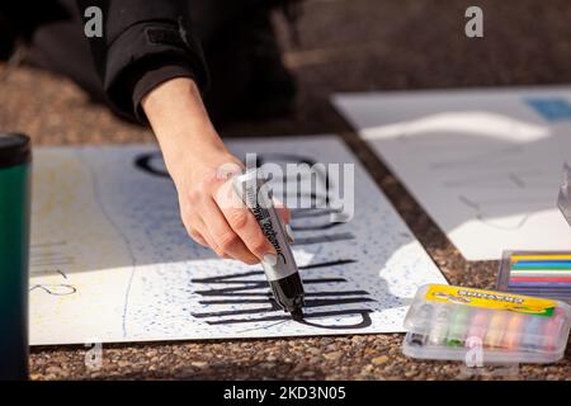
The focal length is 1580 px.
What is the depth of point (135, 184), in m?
1.655
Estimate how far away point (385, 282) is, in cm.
138.7
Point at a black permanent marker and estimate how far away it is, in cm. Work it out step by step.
Location: (275, 237)
Edge pixels: (248, 170), (300, 319)
Size in the image = sqrt((300 - 248)^2 + (319 - 170)^2) = 158 px
Actual size ≈ 12.5 cm
Depth = focal length * actual size / size in the image = 1580 * 12.5 / 158 = 125.0 cm
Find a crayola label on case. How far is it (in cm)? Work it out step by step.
Location: (491, 300)
Edge pixels: (426, 292), (555, 307)
Size in the image = sqrt((555 - 426)^2 + (307 - 292)^2) = 130 px
Actual size ≈ 10.5 cm
Depth = focal length * actual size / size in the image = 1580 * 10.5 / 130 = 127.6 cm
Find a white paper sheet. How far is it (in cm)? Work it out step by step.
Location: (183, 282)
Edge pixels: (34, 244), (438, 270)
Size in the image = sqrt((438 - 34)^2 + (270 - 244)^2) = 405 px
Actual size ≈ 36.4 cm
Depth = focal length * actual size / size in the image = 1580 * 36.4 / 405 = 142.0 cm
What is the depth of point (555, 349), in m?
1.229
